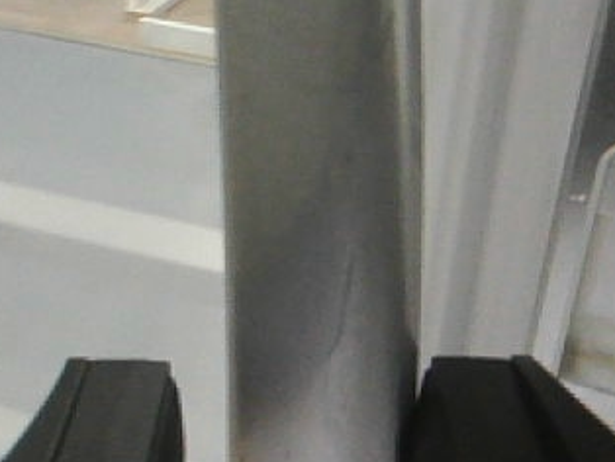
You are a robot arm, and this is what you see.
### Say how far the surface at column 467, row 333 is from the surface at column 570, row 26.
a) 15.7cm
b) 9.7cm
b) 9.7cm

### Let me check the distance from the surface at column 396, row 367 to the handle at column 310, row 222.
2.0cm.

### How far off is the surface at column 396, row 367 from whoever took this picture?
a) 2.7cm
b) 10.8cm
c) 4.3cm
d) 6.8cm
b) 10.8cm

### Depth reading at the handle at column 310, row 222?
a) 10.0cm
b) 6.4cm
a) 10.0cm

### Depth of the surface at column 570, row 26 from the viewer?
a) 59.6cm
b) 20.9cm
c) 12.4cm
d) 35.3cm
b) 20.9cm

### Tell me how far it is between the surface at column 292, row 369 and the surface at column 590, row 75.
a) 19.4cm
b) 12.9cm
b) 12.9cm

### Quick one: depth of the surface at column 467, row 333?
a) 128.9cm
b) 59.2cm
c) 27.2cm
c) 27.2cm

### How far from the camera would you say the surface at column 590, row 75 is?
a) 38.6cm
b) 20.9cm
b) 20.9cm

